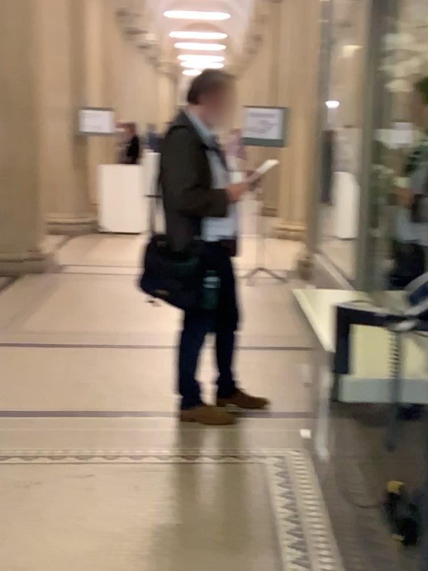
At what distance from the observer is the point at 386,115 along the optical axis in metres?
3.66

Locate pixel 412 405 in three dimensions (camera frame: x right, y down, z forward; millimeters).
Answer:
(449, 270, 2090)

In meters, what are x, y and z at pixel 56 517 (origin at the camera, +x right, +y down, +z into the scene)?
(-0.62, 0.92, 3.77)

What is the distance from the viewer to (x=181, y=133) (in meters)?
4.77

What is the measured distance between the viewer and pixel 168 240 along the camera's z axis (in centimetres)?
486

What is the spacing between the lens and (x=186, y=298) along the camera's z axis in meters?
4.86

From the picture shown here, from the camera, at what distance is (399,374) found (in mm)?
2040

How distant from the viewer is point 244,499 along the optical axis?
157 inches

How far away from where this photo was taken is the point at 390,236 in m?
3.66

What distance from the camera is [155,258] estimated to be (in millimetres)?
4892

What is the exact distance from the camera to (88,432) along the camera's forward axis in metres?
4.84
